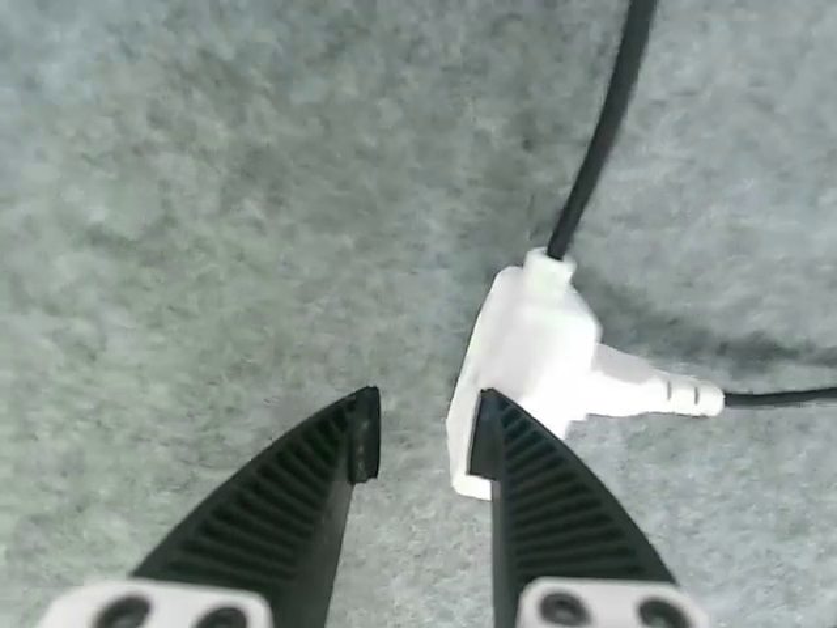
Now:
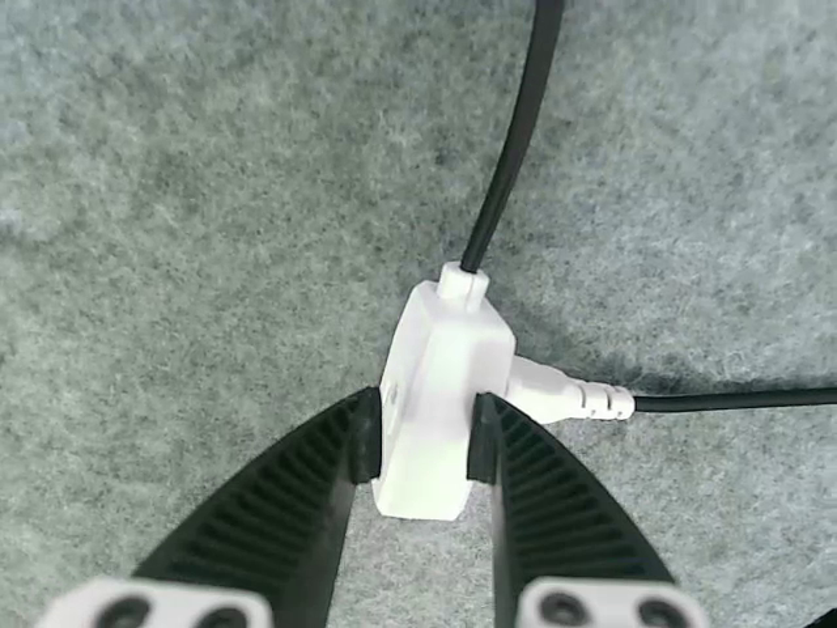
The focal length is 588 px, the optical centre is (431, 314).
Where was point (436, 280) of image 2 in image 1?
[520, 266]
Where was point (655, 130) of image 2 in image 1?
[750, 107]
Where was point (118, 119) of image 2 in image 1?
[206, 115]
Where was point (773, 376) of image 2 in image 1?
out of view
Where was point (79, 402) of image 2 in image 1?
[167, 394]
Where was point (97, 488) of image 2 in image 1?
[184, 477]
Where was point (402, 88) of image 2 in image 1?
[490, 73]
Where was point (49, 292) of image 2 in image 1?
[138, 289]
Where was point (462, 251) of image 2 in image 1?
[548, 237]
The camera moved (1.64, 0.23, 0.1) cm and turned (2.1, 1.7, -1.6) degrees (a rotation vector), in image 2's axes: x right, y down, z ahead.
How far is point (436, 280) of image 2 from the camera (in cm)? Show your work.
Same point in image 1: (520, 266)
Lens distortion: small
Without the rotation = (520, 266) rotated by (-2.1, -1.7, 1.6) degrees = (503, 290)
Disparity in x = 503 − 436 = 67 px
Pixels from centre = 503 − 431 = 72 px
Depth = (focal length × move right − pixels from centre × move ahead) ÷ disparity = (588 × 1.64 − 72 × 0.1) ÷ 67 = (964.32 − 7.2) ÷ 67 = 957.12 ÷ 67 = 14.3 cm
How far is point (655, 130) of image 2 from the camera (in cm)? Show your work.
Same point in image 1: (750, 107)
Lens distortion: small
Without the rotation = (750, 107) rotated by (-2.1, -1.7, 1.6) degrees = (729, 142)
Disparity in x = 729 − 655 = 74 px
Pixels from centre = 729 − 431 = 298 px
Depth = (focal length × move right − pixels from centre × move ahead) ÷ disparity = (588 × 1.64 − 298 × 0.1) ÷ 74 = (964.32 − 29.8) ÷ 74 = 934.52 ÷ 74 = 12.6 cm
